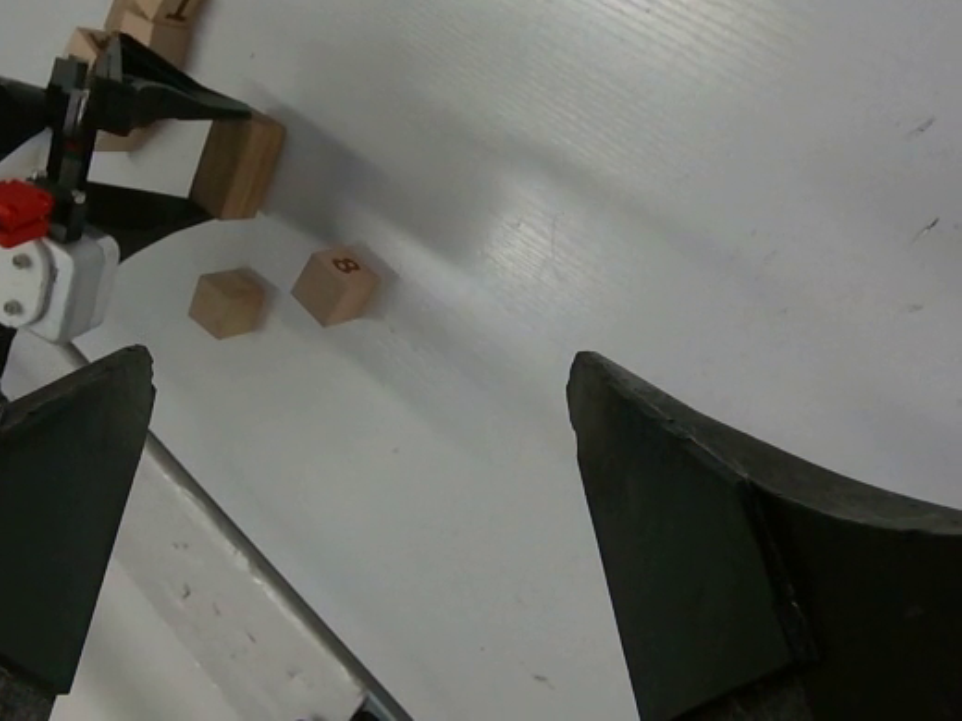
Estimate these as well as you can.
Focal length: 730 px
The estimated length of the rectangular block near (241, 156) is 60 mm.
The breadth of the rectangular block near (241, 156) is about 42 mm.
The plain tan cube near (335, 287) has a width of 42 mm.
